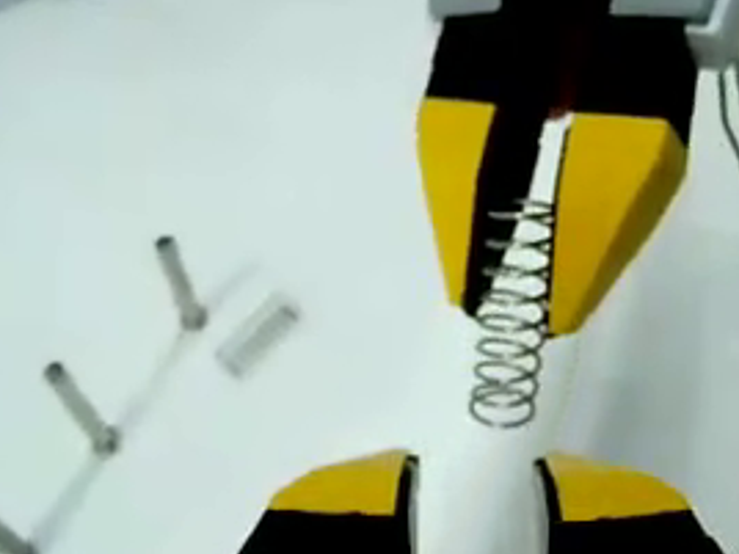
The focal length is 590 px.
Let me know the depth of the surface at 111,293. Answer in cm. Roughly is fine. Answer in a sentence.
From the lens, the surface at 111,293 is about 34 cm away.
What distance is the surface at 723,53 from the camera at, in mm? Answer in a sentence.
The distance between the lens and the surface at 723,53 is 94 mm.
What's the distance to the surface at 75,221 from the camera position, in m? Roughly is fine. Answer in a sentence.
From the lens, the surface at 75,221 is about 0.39 m away.
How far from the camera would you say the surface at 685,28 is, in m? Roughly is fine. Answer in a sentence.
Looking through the camera, the surface at 685,28 is about 0.09 m away.
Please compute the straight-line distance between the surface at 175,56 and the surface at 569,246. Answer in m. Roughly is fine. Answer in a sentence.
Measured point to point, the surface at 175,56 and the surface at 569,246 are 0.60 m apart.
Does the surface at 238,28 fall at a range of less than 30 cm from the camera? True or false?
false
